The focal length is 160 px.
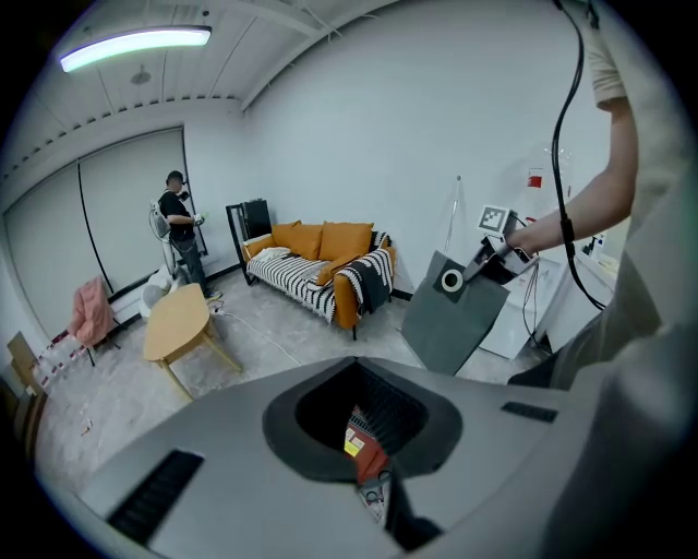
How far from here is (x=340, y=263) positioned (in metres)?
1.080

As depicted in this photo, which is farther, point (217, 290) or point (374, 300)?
point (217, 290)

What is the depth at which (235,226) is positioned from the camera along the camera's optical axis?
5.723 ft

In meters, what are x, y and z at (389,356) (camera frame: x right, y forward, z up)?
(0.258, 1.047, -0.528)

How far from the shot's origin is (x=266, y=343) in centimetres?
119.0

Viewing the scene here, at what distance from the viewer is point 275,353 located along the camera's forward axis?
3.642 ft

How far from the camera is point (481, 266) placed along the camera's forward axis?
323 millimetres

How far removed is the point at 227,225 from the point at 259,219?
0.737 m

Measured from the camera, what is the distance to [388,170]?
1139mm

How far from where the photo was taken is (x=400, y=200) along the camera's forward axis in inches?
46.91

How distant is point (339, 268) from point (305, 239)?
2.595 feet

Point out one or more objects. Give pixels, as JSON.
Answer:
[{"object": "person", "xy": [176, 224]}]

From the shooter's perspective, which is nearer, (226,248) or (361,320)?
(361,320)

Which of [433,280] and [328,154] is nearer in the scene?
[433,280]

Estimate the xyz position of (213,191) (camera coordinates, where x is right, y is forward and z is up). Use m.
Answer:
(-2.162, 1.947, 1.364)

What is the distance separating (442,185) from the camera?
965mm

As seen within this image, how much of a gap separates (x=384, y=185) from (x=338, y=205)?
0.536 m

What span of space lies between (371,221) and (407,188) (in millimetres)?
427
